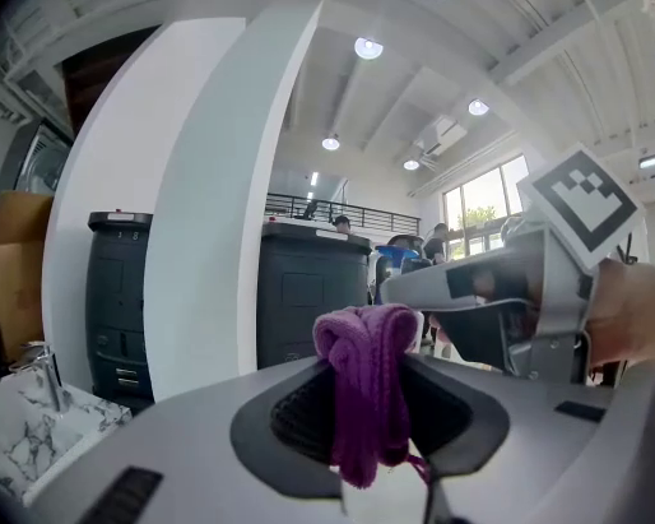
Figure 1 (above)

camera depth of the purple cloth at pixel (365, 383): 0.08 metres
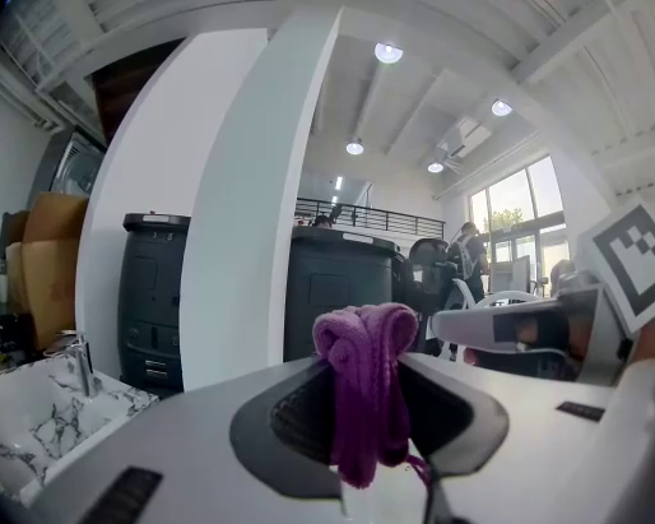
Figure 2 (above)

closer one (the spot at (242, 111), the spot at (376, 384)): the spot at (376, 384)
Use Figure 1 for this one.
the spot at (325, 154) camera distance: 5.92 metres
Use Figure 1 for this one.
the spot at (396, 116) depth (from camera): 4.45 metres
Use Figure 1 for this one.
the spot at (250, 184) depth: 0.39 metres
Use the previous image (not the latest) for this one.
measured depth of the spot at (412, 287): 0.13 metres
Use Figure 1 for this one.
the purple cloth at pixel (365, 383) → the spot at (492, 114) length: 6.03 metres
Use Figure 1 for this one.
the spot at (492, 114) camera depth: 2.90 metres
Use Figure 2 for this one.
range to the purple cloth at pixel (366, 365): 0.08 metres
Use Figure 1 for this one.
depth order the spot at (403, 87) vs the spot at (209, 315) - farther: the spot at (403, 87)
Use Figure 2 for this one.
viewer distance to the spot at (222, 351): 0.39 metres
